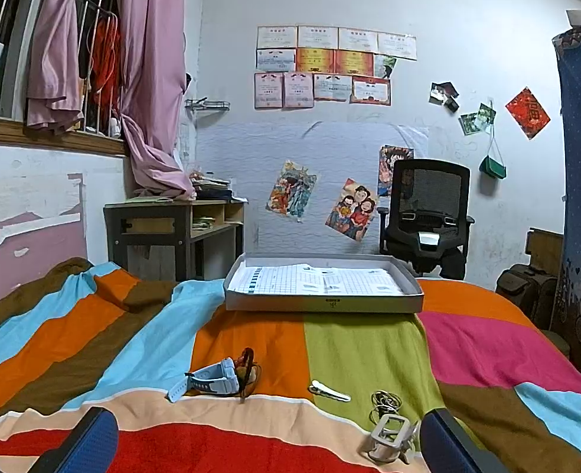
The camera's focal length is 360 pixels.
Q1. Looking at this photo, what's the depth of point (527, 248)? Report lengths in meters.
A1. About 1.795 meters from the camera.

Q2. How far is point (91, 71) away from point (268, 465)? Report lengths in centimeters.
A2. Somewhere around 162.0 centimeters.

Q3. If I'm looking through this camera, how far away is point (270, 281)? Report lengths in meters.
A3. Somewhere near 0.726 meters.

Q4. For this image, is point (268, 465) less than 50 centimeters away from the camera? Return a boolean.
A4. True

